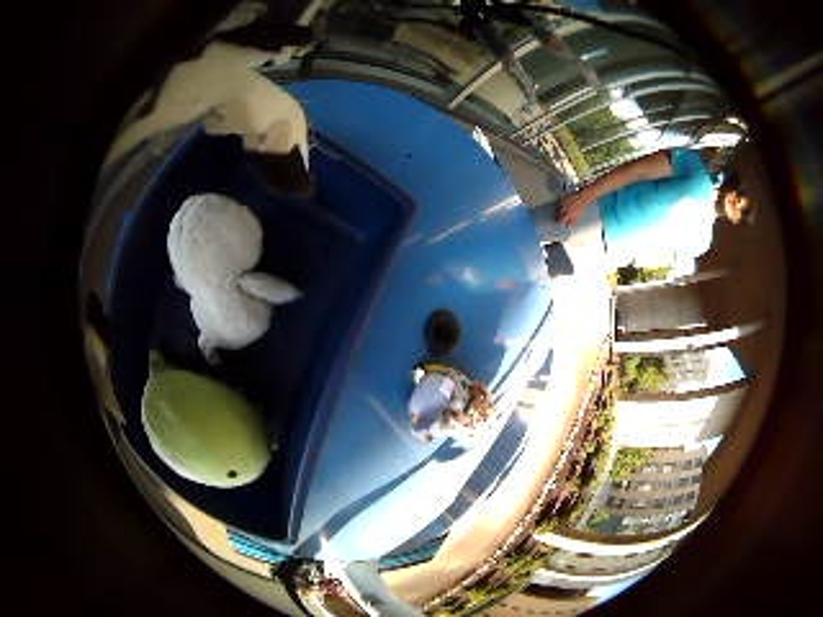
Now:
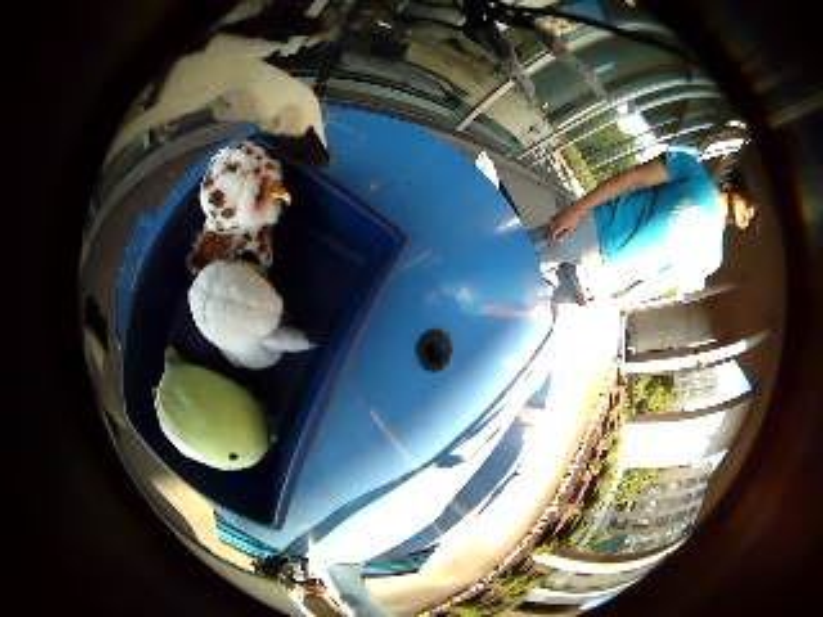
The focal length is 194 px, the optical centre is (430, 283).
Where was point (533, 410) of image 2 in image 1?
[533, 390]
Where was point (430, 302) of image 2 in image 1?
[436, 281]
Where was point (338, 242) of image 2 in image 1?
[337, 219]
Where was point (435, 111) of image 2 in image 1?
[427, 89]
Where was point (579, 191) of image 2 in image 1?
[572, 173]
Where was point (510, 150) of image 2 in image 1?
[502, 129]
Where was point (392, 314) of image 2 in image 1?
[397, 295]
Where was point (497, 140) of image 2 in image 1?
[490, 119]
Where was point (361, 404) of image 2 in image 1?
[369, 393]
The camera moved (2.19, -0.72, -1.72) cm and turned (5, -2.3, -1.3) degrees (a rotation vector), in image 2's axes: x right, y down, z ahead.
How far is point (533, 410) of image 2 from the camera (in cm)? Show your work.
In image 1: (533, 390)
Lens distortion: too large to triangulate
Depth ≈ 47.8 cm
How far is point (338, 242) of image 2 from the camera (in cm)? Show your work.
In image 1: (337, 219)
Lens distortion: too large to triangulate
Depth ≈ 25.8 cm
